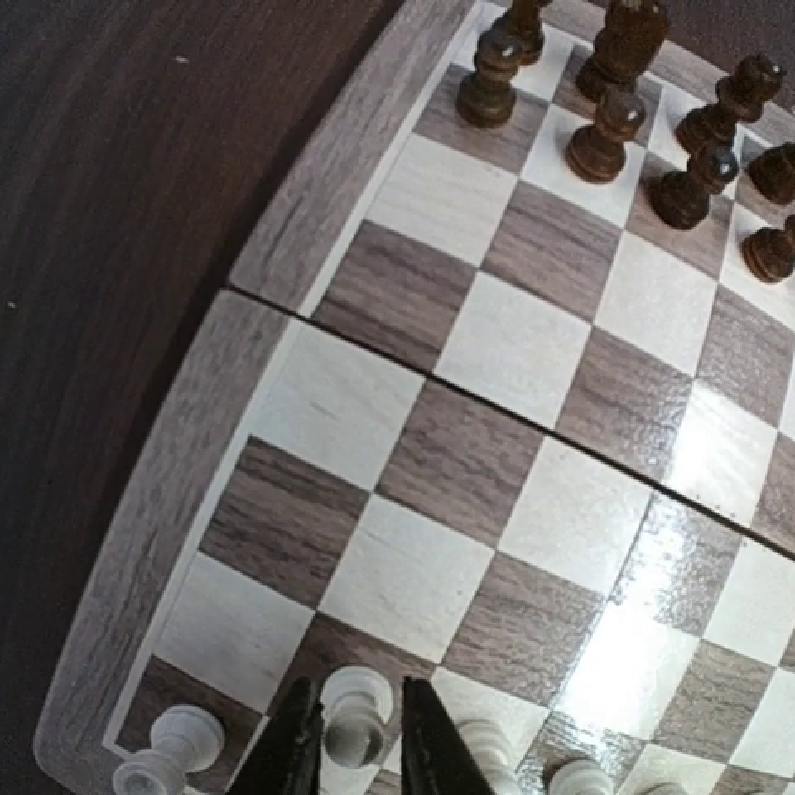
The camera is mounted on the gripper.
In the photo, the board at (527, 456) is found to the right of the gripper.
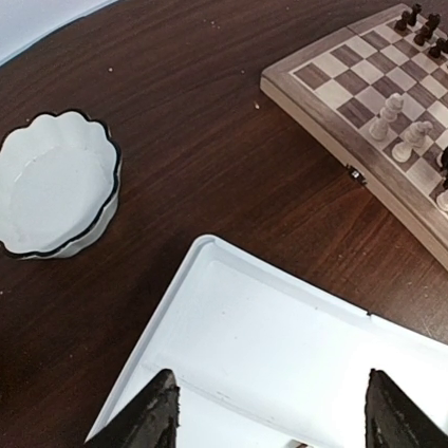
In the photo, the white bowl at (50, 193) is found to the left of the gripper.
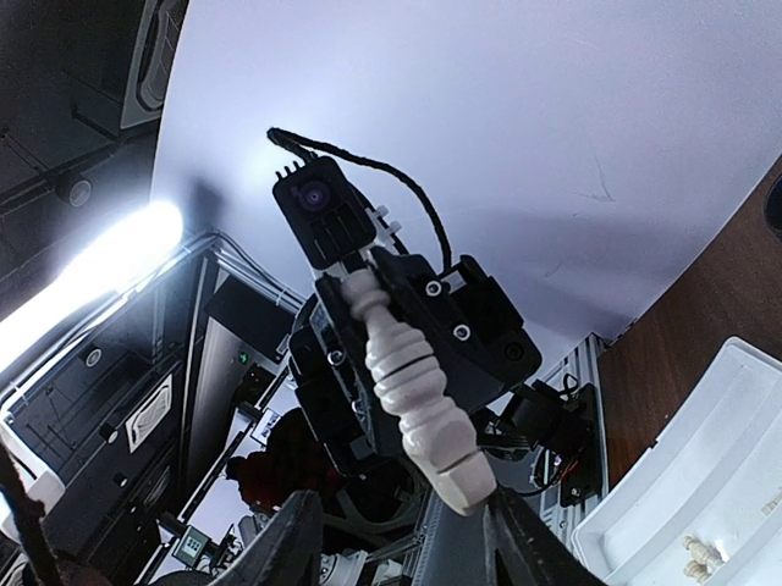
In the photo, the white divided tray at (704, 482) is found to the right of the gripper.
